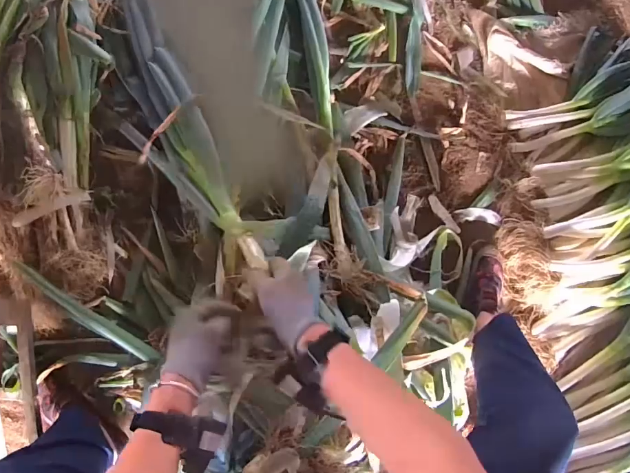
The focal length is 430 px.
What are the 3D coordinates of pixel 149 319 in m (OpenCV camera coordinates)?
(-0.270, 0.140, 0.656)

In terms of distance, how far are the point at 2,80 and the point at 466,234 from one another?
965 mm

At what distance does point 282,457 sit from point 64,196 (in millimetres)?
512

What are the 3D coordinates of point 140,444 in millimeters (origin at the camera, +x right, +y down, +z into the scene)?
(-155, 200, 341)

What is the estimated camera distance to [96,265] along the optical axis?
59.9 cm

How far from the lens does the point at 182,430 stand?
37.6 centimetres

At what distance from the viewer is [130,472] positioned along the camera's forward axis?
0.312 metres

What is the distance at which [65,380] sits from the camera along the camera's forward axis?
613 mm

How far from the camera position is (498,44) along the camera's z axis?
3.166ft

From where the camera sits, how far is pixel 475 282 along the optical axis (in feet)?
2.837

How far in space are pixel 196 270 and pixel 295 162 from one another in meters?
0.249

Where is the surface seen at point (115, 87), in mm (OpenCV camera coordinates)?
(-382, -298, 729)

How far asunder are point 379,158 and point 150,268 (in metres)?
0.484

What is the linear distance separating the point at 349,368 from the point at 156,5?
2.628 ft

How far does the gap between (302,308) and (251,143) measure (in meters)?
0.332

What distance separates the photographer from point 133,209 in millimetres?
716

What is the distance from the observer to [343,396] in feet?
1.348

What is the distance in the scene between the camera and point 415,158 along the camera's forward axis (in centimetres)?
86.0
